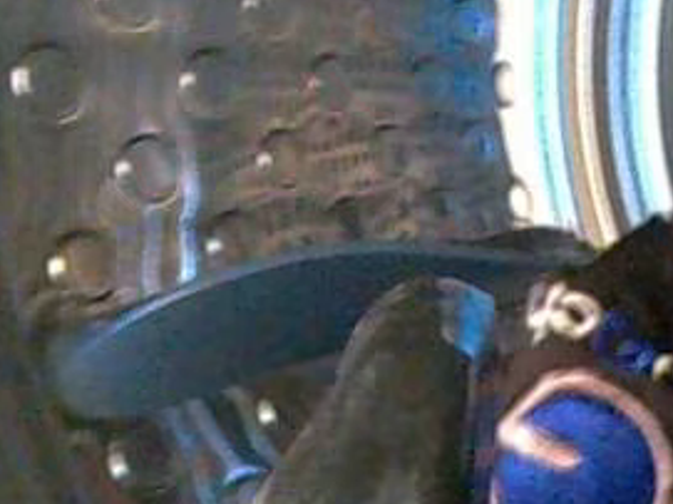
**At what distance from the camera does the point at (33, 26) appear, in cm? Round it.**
30

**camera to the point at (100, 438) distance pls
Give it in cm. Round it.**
29

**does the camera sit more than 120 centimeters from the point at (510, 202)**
No.

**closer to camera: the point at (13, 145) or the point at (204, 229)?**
point at (13, 145)

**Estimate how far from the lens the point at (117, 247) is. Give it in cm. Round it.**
32

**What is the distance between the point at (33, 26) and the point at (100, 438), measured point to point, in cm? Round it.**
12

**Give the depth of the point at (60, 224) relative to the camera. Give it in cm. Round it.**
31

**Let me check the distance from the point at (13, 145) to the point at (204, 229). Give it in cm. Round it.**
7

